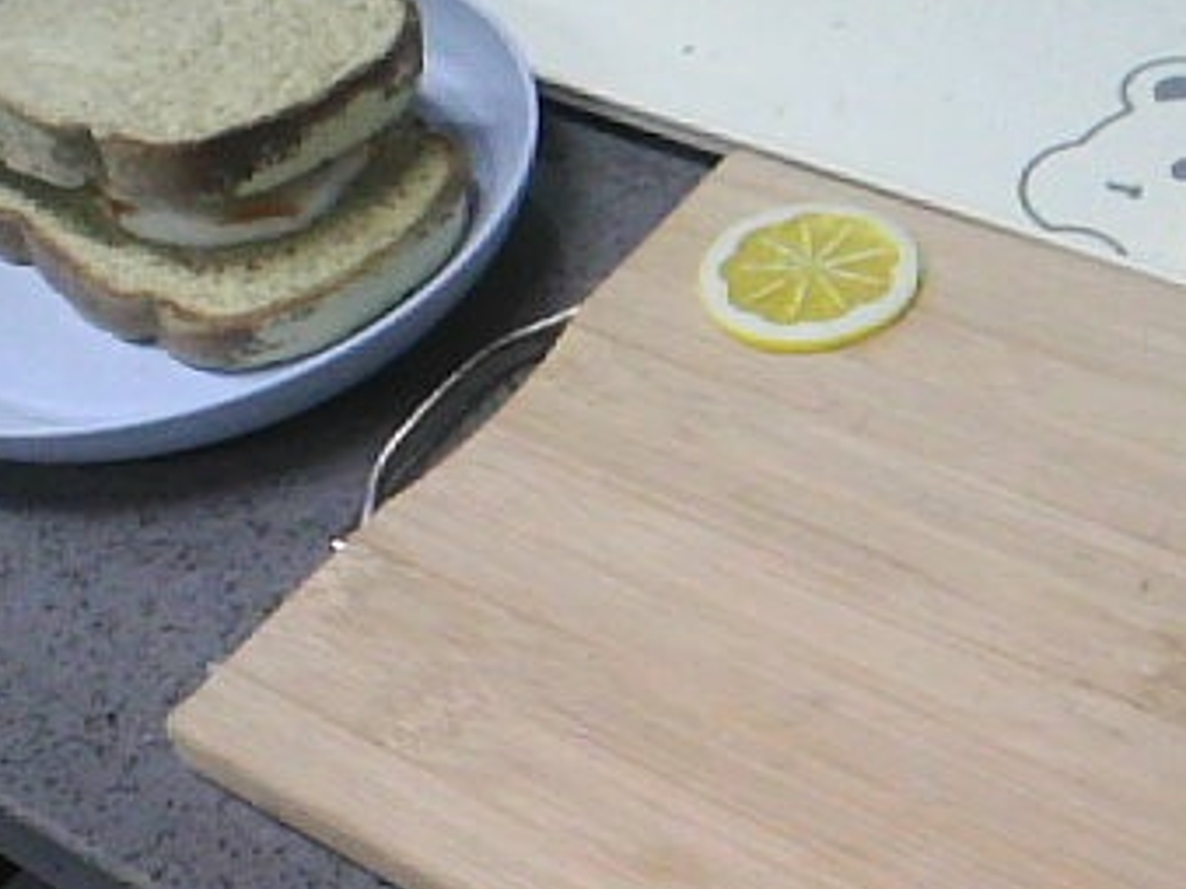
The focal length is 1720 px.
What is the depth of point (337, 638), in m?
0.397
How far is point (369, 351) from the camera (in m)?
0.447
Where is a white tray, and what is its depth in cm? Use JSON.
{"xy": [1016, 64], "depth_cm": 53.4}
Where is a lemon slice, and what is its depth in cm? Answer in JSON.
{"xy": [806, 274], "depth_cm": 45.5}
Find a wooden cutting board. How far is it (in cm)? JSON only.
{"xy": [914, 712], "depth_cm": 36.9}
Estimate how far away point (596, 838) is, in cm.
35.8
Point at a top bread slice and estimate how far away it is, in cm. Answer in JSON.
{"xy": [183, 64], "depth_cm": 46.9}
